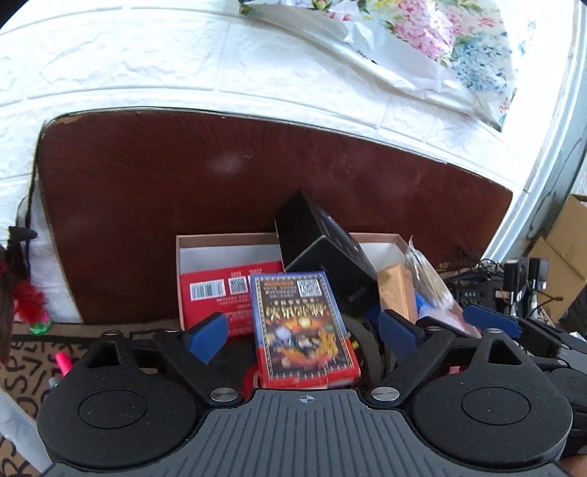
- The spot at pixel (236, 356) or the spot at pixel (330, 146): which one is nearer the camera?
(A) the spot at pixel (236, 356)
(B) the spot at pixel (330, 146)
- A
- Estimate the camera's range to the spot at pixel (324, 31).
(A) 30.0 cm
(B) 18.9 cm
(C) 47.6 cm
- B
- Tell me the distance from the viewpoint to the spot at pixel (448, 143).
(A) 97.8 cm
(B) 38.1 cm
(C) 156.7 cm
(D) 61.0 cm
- B
